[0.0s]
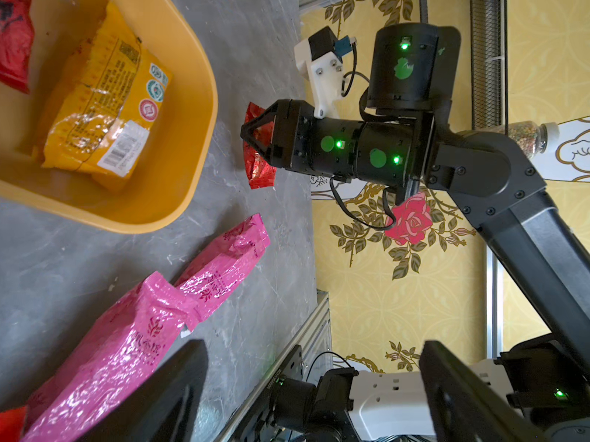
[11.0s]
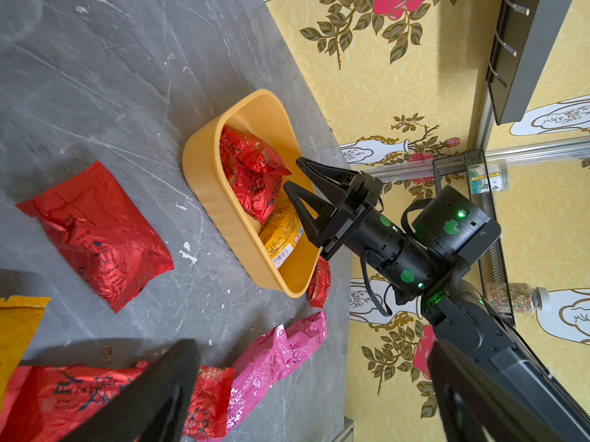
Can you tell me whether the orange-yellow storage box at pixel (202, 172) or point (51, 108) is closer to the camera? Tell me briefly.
I'd say point (51, 108).

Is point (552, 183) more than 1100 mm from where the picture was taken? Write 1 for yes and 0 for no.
0

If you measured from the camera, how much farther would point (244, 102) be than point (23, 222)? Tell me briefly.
Point (244, 102) is 94 mm farther back.

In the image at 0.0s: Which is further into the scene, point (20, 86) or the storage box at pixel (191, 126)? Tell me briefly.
The storage box at pixel (191, 126) is further.

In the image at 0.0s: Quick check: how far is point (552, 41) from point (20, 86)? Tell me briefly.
About 769 mm apart.

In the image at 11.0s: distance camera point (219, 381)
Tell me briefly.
The depth is 259 mm.

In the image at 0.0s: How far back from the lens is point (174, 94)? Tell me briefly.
I'd say 232 mm.

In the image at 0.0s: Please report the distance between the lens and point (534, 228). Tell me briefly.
The camera is 184 mm from point (534, 228).

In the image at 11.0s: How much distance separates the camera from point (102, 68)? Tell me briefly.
Depth: 211 mm.

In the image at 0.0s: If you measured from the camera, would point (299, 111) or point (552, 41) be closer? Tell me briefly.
point (299, 111)

